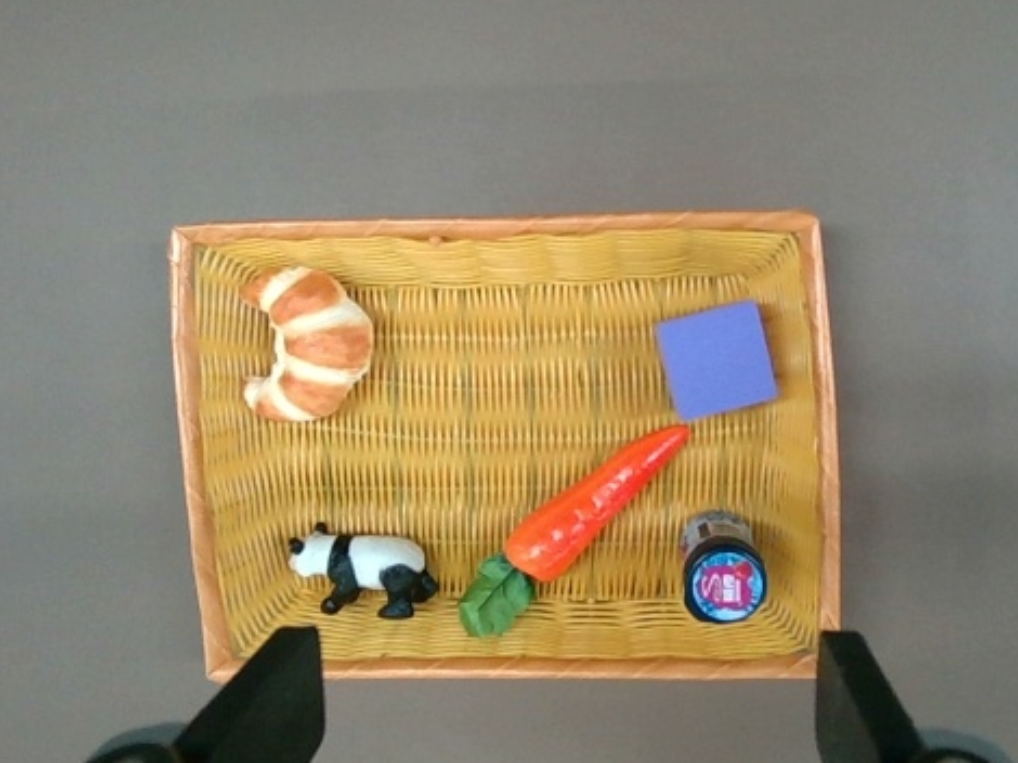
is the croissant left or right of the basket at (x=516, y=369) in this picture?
left

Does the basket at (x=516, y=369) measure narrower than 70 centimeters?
yep

